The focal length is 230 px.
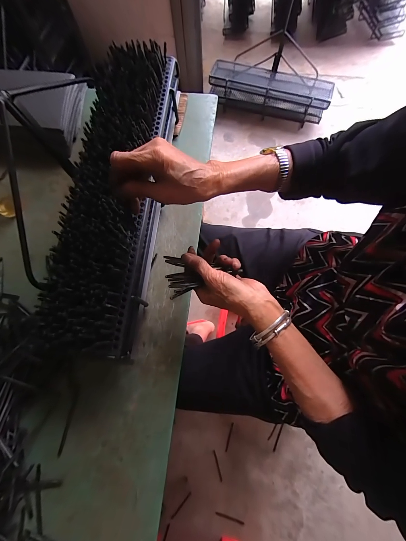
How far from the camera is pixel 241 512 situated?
83.0cm

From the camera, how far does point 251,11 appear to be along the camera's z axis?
70.70 inches

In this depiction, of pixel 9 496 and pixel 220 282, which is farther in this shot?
pixel 9 496

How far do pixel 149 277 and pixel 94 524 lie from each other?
1.289ft

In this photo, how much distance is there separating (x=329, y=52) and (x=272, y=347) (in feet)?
6.945

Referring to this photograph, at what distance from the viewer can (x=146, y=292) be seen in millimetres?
447

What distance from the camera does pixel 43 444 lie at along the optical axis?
0.380 m

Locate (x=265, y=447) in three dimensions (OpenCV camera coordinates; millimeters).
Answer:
(242, 683, 884)

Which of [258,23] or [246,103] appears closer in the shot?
[246,103]

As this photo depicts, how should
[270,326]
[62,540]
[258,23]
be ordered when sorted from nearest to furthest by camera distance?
1. [270,326]
2. [62,540]
3. [258,23]

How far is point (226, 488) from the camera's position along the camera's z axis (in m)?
0.853

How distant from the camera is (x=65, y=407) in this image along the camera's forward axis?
1.293 feet

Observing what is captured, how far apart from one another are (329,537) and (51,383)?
3.689 feet

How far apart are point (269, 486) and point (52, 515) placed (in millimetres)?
810

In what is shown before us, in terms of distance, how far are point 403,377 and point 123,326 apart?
33.3cm

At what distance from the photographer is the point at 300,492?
84.0 cm

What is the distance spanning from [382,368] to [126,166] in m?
0.329

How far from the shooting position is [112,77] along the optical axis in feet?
1.439

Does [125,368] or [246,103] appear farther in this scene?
[246,103]

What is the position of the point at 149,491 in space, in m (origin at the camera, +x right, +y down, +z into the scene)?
(-0.084, 0.346, 0.358)

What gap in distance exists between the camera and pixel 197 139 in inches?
21.28

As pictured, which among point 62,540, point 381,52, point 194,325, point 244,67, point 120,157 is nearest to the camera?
point 120,157

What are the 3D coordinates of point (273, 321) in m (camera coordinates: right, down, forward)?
(0.088, 0.064, 0.286)
